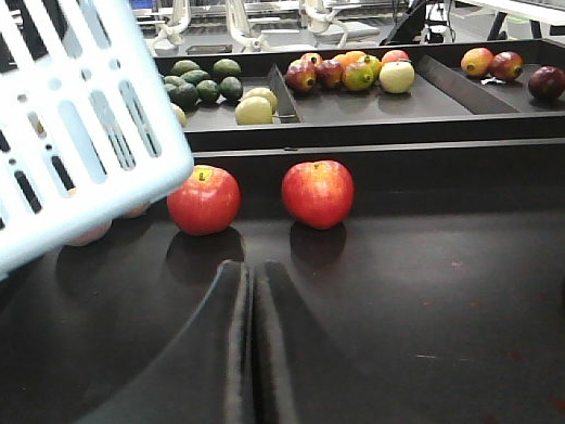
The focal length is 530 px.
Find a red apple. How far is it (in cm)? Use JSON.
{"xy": [506, 64], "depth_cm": 132.2}
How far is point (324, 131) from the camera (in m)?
0.902
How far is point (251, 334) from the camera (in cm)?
10.9
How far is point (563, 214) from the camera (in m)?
0.723
